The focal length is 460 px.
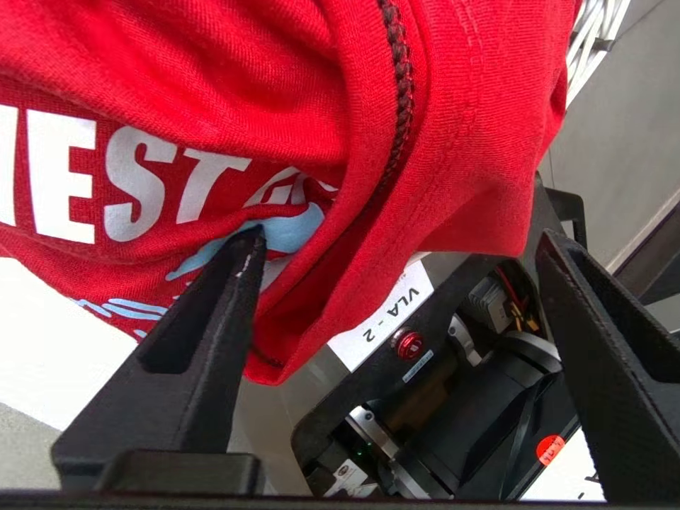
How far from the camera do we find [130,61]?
79 millimetres

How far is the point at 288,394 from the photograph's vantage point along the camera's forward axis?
342mm

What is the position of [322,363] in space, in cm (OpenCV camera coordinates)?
(-1.3, 8.2, 34.8)

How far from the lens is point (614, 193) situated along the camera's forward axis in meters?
1.035

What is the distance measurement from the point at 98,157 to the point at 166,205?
0.017m

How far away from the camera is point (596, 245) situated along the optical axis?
110.8cm

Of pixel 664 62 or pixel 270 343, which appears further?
pixel 664 62

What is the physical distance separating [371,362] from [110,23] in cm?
34.3

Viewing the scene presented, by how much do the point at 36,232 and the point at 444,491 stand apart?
350 mm

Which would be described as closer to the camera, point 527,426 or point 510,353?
point 527,426

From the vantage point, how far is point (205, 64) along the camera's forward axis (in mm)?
82

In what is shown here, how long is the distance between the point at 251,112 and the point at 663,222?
1.444m

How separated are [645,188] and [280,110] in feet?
4.279

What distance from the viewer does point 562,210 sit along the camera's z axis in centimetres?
53.2

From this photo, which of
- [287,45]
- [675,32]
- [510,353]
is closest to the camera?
[287,45]

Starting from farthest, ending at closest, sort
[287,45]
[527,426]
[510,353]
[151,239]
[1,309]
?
[510,353]
[527,426]
[1,309]
[151,239]
[287,45]

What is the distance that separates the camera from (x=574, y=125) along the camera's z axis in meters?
0.845

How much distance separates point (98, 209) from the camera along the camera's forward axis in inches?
3.70

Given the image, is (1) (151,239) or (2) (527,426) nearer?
(1) (151,239)

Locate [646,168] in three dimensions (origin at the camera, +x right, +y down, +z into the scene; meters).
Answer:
(0.745, -0.210, 1.079)

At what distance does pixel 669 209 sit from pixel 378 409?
1.180m

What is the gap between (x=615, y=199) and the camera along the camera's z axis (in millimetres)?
1048

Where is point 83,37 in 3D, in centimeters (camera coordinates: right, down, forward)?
(-4.1, -3.5, 7.6)
